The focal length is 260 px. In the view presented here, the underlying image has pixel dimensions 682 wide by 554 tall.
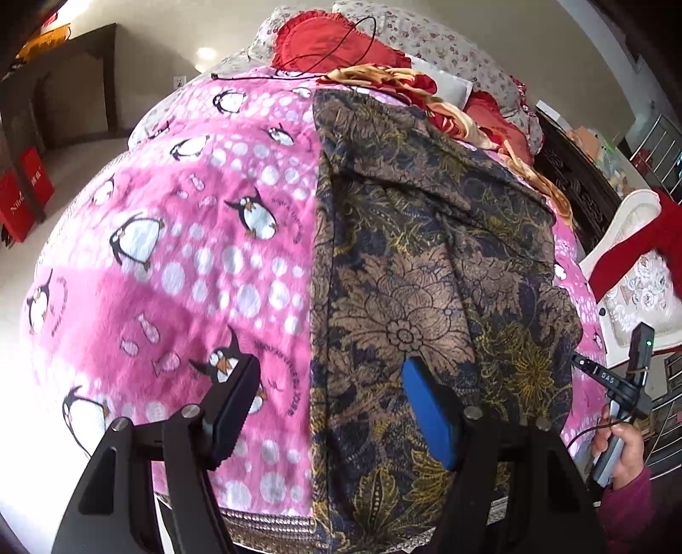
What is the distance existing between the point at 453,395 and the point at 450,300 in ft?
0.528

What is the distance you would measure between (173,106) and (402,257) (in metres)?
0.413

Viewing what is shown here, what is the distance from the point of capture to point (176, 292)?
16.3cm

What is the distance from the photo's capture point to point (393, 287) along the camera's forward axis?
0.762ft

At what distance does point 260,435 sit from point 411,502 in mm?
123

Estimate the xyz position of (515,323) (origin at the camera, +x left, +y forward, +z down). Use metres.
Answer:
(-0.224, 0.256, 0.039)

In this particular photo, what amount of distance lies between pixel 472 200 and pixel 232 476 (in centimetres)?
40.6

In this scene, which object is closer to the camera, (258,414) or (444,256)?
(258,414)

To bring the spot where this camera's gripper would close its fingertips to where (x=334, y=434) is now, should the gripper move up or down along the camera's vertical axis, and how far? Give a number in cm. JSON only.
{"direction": "down", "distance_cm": 6.0}

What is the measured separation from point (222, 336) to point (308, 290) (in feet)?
0.249

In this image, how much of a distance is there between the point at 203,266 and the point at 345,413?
5.82 inches

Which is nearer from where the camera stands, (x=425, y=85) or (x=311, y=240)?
(x=311, y=240)

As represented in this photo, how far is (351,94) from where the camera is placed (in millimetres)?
292

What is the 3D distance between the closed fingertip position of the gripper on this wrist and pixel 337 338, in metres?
0.062

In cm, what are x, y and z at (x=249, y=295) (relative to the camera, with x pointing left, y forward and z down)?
(6.0, 18.8, 0.3)

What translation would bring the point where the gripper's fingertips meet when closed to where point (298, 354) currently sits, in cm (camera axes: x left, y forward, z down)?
(2.2, 5.0, 1.0)

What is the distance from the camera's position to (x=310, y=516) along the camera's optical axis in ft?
0.402

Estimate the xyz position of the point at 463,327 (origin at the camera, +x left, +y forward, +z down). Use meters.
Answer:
(-0.126, 0.221, 0.033)

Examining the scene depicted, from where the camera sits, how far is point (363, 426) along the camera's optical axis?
16.5cm

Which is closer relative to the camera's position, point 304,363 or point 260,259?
point 304,363

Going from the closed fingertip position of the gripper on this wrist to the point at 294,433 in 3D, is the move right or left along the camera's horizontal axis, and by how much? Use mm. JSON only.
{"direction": "left", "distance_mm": 23}

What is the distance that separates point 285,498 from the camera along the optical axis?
126mm

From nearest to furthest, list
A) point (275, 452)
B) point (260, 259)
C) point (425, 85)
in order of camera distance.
point (275, 452), point (260, 259), point (425, 85)

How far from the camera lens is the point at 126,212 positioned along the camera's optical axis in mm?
173

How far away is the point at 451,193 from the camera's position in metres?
0.291

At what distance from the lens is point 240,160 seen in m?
0.235

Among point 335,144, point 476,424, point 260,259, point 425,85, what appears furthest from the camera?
point 425,85
